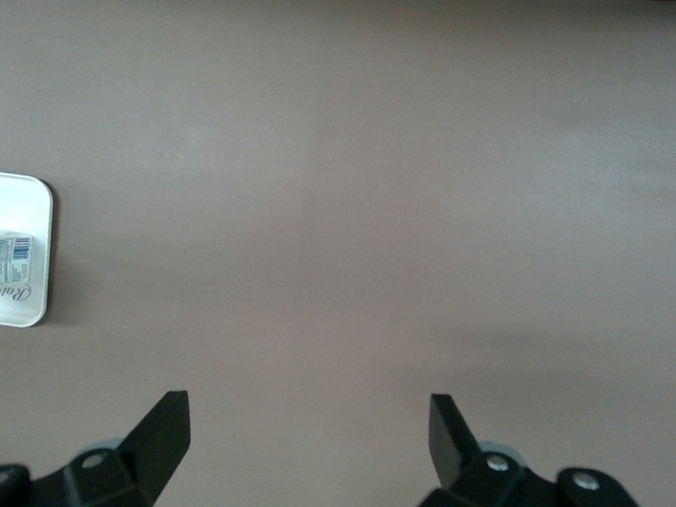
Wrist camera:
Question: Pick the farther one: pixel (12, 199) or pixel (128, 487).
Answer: pixel (12, 199)

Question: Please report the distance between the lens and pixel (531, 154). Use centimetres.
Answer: 56.4 centimeters

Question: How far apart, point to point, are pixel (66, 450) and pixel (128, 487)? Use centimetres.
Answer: 69.2 centimeters

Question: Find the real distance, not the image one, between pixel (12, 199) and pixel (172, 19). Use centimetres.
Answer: 34.2 centimeters

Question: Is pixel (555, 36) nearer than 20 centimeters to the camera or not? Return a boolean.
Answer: false

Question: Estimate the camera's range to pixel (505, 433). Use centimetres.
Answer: 60.5 centimeters

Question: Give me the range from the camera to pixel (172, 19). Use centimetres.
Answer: 55.5 centimeters

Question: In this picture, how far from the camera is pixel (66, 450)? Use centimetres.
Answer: 62.3 centimeters

